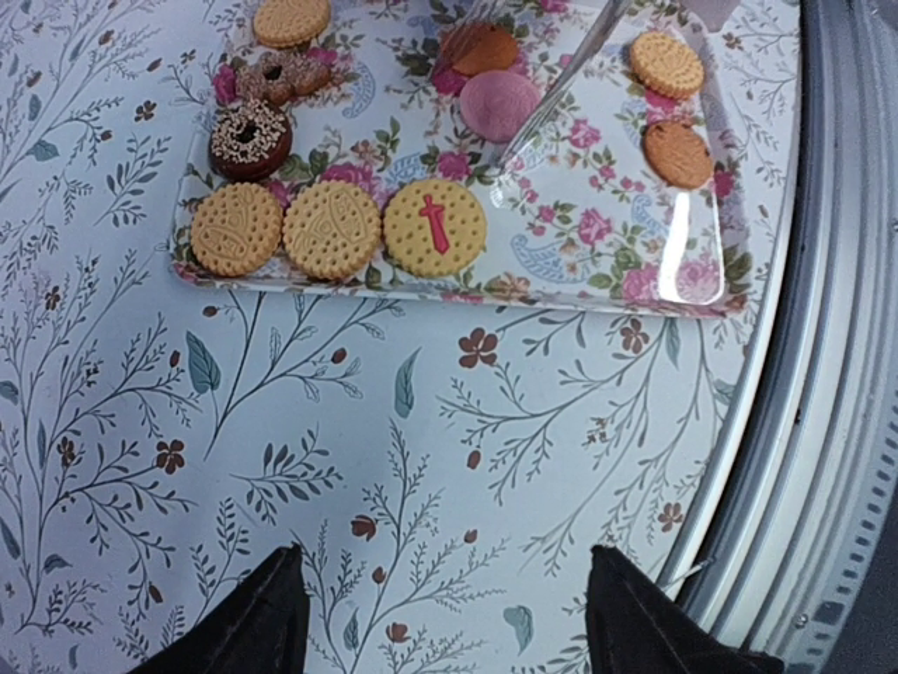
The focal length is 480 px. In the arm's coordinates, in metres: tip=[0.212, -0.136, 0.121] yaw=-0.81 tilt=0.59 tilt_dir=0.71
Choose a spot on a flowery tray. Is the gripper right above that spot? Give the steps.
Flowery tray: pixel (591, 232)
Spot straight below the gripper: (440, 483)
Gap right in the picture ≈ 0.076 m
Gap up in the picture ≈ 0.119 m
Picture right, in the arm's axes = (cos(yaw), sin(yaw)) = (cos(-0.81), sin(-0.81)) = (0.689, -0.724)
Picture up, in the arm's axes = (-sin(yaw), cos(yaw)) = (0.724, 0.689)
Move = gap right × picture right + gap up × picture up = 0.076 × (0.689, -0.724) + 0.119 × (0.724, 0.689) = (0.139, 0.027) m
Goal = tip + move = (0.212, -0.136) + (0.139, 0.027) = (0.351, -0.109) m
Distance to move = √(0.139² + 0.027²) = 0.142 m
Lined up (within 0.02 m)? 0.142 ≥ 0.02, so no
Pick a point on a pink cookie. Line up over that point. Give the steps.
Pink cookie: pixel (500, 98)
Spot straight below the gripper: (440, 483)
Gap right in the picture ≈ 0.033 m
Gap up in the picture ≈ 0.194 m
Picture right, in the arm's axes = (cos(yaw), sin(yaw)) = (cos(-0.81), sin(-0.81)) = (0.689, -0.724)
Picture up, in the arm's axes = (-sin(yaw), cos(yaw)) = (0.724, 0.689)
Move = gap right × picture right + gap up × picture up = 0.033 × (0.689, -0.724) + 0.194 × (0.724, 0.689) = (0.163, 0.110) m
Goal = tip + move = (0.212, -0.136) + (0.163, 0.110) = (0.375, -0.026) m
Distance to move = √(0.163² + 0.110²) = 0.197 m
Lined up already (within 0.02 m)? 0.197 ≥ 0.02, so no
